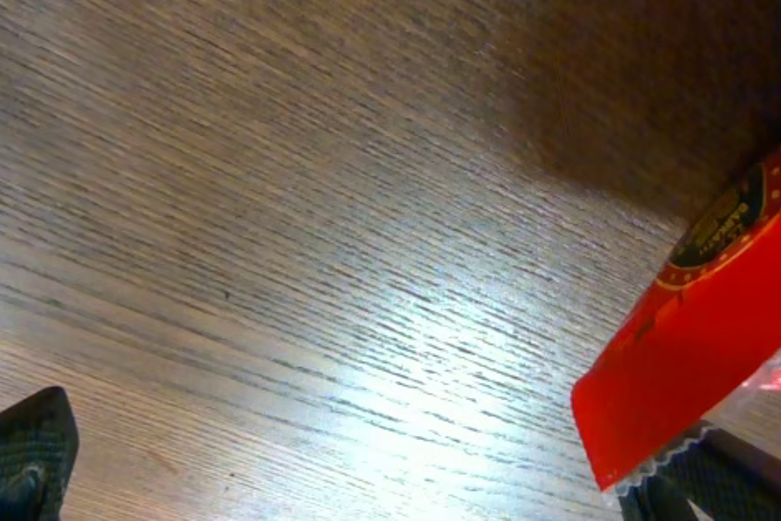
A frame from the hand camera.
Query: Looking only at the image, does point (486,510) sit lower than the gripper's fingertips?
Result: yes
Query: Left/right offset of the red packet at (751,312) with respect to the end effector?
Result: right by 5.7 centimeters
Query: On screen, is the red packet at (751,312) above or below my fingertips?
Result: above
